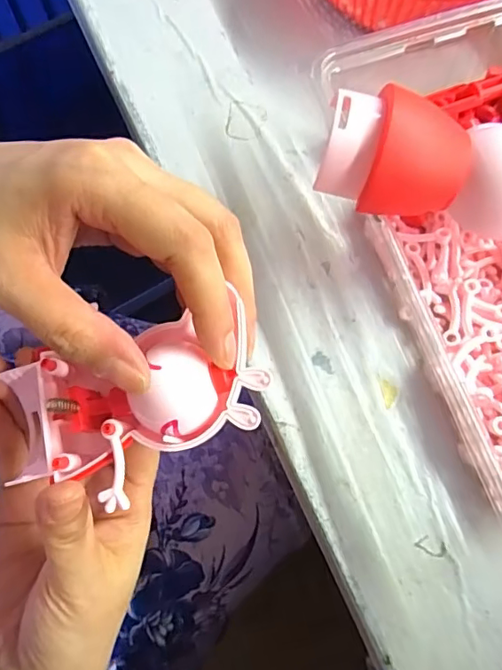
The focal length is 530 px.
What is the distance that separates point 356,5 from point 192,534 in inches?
11.73

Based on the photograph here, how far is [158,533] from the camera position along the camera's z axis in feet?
0.987

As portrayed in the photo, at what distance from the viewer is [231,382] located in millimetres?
189

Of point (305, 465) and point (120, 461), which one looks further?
point (305, 465)

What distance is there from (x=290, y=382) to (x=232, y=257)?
0.070 metres

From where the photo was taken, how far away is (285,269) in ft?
0.831

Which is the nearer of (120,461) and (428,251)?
(120,461)

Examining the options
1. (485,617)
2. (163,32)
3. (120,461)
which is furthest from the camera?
(163,32)

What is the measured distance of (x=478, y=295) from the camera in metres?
0.241

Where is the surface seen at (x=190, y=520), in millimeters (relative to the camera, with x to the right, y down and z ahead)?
(-36, 104, 300)

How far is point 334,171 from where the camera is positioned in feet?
0.664

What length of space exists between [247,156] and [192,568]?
23.0cm

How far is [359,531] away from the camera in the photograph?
22.3cm

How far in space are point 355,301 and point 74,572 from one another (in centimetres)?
16.5

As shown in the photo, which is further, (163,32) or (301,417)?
(163,32)

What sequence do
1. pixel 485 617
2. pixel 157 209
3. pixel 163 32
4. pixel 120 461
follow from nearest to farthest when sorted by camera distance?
pixel 157 209 → pixel 120 461 → pixel 485 617 → pixel 163 32

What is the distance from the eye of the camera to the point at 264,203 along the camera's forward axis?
0.262m

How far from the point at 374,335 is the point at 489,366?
4.8 centimetres

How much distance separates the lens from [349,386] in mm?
240

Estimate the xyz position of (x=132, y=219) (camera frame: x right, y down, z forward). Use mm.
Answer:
(-38, -37, 165)

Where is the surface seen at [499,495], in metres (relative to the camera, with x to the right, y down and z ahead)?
(0.096, 0.062, 0.217)

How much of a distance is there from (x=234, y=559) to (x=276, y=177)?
21.3cm

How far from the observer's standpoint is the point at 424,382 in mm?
241
